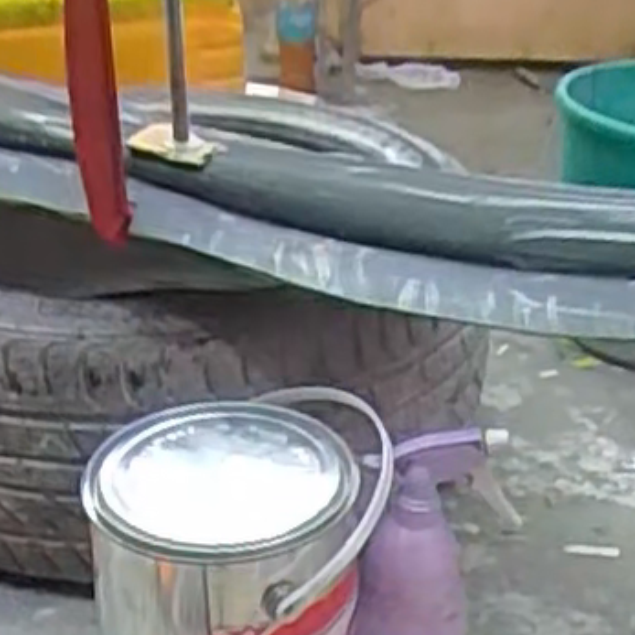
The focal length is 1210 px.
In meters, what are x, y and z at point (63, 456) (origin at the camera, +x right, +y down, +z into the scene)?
(-0.179, 0.098, 0.855)

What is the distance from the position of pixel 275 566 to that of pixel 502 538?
1.250 feet

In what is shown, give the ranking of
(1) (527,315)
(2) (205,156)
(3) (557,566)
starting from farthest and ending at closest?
(3) (557,566), (2) (205,156), (1) (527,315)

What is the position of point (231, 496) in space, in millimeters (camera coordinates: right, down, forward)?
(-53, 111, 742)

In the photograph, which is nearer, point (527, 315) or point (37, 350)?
point (527, 315)

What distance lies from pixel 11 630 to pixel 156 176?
1.164 ft

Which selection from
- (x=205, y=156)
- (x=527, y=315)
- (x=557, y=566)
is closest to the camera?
(x=527, y=315)

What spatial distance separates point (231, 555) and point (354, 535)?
0.233ft

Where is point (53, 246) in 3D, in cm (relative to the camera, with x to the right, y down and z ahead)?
(-25.1, -6.7, 117.4)

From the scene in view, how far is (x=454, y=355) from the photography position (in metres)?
0.97

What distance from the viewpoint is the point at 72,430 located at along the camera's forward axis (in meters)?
0.85

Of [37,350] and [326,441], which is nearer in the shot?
[326,441]

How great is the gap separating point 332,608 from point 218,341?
0.22 meters

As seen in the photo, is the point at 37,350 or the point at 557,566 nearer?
the point at 37,350

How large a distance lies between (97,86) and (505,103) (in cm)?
159.8

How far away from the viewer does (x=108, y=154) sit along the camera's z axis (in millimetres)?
809

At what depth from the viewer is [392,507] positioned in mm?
779

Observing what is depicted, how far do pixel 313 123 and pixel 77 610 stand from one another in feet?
1.78

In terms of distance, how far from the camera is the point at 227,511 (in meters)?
0.74

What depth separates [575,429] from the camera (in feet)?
3.83

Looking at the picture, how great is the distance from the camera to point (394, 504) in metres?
0.78

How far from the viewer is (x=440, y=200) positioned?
30.64 inches

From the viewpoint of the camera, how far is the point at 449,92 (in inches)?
89.04
